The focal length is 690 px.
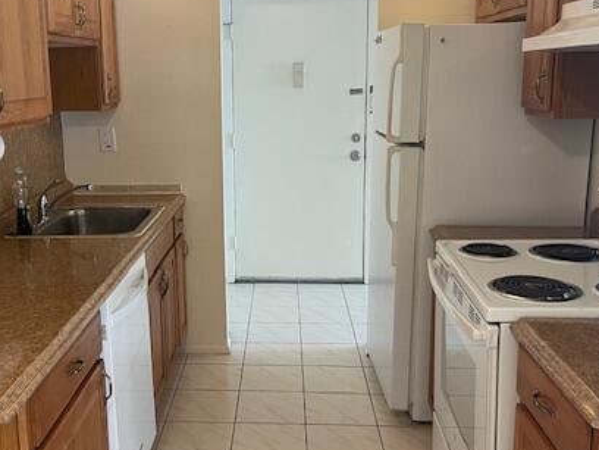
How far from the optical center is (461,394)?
2255 millimetres

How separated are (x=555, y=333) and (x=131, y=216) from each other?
203 cm

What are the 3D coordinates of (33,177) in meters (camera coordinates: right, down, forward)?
(-1.23, -0.22, 3.07)

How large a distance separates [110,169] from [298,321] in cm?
154

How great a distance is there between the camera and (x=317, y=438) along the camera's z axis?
295 cm

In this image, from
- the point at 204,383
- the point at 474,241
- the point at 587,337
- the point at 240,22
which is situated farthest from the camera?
the point at 240,22

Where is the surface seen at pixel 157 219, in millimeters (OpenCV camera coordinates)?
(-606, -22, 2890)

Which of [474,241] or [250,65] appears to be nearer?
[474,241]

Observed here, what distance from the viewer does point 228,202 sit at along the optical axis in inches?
191

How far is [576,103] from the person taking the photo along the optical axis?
8.06ft

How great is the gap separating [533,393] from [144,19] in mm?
2590

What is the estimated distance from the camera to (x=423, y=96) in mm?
2777

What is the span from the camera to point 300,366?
3.65 metres

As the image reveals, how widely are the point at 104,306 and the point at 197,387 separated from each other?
4.87ft

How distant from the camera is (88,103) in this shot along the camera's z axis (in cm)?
318

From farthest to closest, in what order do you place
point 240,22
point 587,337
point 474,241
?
point 240,22, point 474,241, point 587,337

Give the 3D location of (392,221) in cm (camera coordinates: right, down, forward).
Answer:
(39, -2, 293)

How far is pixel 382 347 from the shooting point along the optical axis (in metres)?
3.25

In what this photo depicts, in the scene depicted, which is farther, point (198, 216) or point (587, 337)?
point (198, 216)

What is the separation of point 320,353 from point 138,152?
148 centimetres

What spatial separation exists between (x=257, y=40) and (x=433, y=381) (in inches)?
108

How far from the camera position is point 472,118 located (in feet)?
9.11

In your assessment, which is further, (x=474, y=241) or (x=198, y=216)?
(x=198, y=216)
